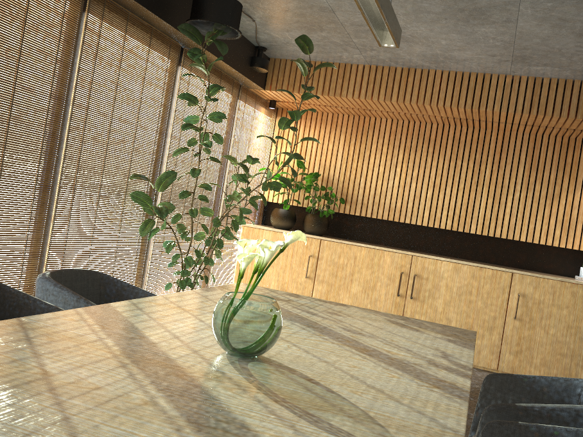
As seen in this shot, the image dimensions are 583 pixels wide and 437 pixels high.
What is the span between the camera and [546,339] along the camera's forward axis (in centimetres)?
672

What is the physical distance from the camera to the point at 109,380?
182 cm

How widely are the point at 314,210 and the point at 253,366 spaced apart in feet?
21.0

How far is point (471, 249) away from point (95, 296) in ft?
17.9

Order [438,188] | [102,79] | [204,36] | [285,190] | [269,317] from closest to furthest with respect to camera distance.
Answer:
[269,317], [102,79], [204,36], [438,188], [285,190]

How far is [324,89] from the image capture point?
7187 millimetres

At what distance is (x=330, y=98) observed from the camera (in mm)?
7328

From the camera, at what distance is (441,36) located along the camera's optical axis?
220 inches

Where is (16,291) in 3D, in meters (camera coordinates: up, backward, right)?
(-0.39, -3.11, -1.48)

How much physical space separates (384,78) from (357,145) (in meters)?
1.43

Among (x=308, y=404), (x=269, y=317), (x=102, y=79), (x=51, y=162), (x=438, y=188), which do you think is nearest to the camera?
(x=308, y=404)

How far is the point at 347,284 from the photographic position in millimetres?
7535

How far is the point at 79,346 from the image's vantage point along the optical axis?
2129 millimetres

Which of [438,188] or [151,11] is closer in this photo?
[151,11]

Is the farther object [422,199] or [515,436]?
[422,199]

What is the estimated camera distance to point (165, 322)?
274cm

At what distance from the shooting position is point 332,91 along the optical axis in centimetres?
715

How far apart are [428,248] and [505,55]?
9.97 feet

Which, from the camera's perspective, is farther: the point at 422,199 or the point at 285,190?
the point at 285,190

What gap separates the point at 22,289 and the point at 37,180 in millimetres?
839

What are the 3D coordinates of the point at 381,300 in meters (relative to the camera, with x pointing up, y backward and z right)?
(-1.07, -7.38, 1.16)

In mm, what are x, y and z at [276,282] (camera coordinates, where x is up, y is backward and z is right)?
(-883, -7858, -207)

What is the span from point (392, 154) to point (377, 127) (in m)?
0.46
